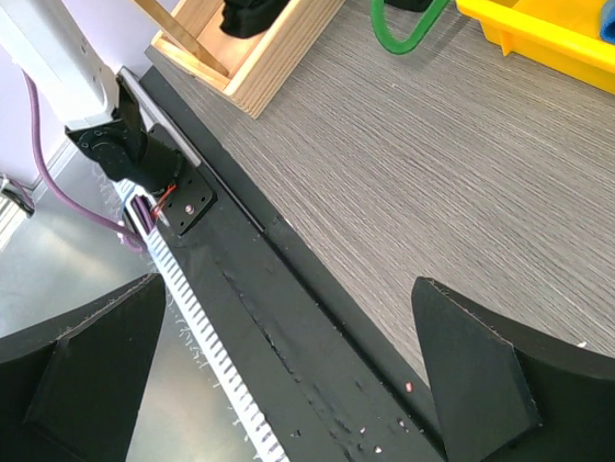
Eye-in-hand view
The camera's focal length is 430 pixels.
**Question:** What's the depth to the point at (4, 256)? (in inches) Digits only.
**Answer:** 29.3

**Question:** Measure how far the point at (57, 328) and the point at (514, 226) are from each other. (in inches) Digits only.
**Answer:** 12.7

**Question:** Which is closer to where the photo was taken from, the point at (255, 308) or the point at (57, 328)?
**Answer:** point at (57, 328)

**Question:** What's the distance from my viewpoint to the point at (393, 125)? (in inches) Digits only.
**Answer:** 16.5

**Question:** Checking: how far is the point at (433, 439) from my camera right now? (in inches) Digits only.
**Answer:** 12.4

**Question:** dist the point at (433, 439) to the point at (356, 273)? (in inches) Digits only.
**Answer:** 5.7

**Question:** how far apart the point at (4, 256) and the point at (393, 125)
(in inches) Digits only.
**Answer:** 28.3

